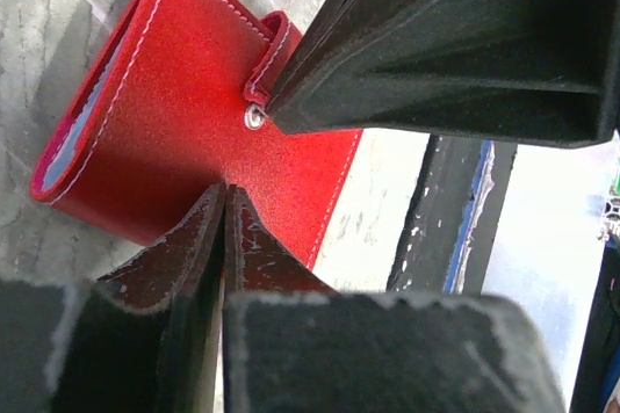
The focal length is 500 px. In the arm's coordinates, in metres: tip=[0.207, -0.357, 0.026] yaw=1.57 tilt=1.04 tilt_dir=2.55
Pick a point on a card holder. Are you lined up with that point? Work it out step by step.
Card holder: at (167, 131)
Where the gripper would land if lowered straight down: (193, 188)
Offset right in the picture ~ -0.020 m
Offset up in the picture ~ 0.020 m
Picture right, in the arm's axes = (cos(yaw), sin(yaw)) = (cos(1.57), sin(1.57)) = (0.001, 1.000)
Picture up, in the arm's axes = (-sin(yaw), cos(yaw)) = (-1.000, 0.001)
Move = offset right * picture right + offset up * picture up = -0.020 * (0.001, 1.000) + 0.020 * (-1.000, 0.001) = (-0.020, -0.020) m
Goal = tip + move = (0.207, -0.357) + (-0.020, -0.020) = (0.187, -0.377) m
Distance to move = sqrt((-0.020)**2 + (-0.020)**2) = 0.028 m
Lined up (within 0.02 m)? 0.028 >= 0.02, so no
